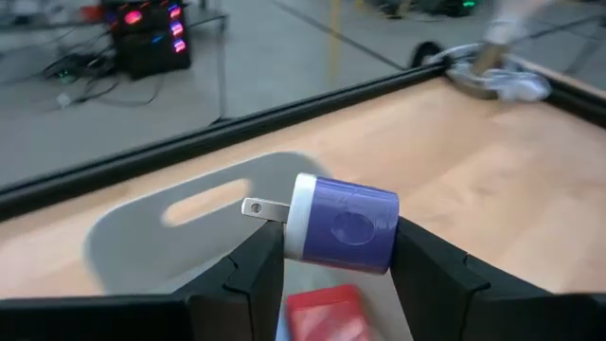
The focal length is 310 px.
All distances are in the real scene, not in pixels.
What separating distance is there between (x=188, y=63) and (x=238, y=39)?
0.74 m

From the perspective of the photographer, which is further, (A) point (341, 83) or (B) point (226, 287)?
(A) point (341, 83)

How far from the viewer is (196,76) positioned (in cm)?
221.0

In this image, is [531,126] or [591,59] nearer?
[531,126]

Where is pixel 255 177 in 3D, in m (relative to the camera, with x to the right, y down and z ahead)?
(-0.035, 0.003, 0.214)

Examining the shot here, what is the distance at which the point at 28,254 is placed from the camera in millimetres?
227

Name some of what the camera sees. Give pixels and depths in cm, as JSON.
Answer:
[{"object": "purple plug adapter", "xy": [343, 224], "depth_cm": 9.4}]

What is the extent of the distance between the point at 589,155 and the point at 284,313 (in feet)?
1.51

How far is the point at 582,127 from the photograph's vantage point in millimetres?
463

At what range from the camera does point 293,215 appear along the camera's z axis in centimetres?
9.5

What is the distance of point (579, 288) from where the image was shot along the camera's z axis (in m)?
0.25

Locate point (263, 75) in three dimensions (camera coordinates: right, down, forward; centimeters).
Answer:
(-31.8, -74.9, 233.2)

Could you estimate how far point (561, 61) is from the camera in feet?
9.59

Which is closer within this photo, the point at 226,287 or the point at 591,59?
the point at 226,287

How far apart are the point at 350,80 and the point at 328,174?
232.3 centimetres

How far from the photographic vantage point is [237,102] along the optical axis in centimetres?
200.0

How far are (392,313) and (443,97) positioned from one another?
39.7cm

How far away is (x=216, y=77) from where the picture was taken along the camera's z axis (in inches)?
87.77
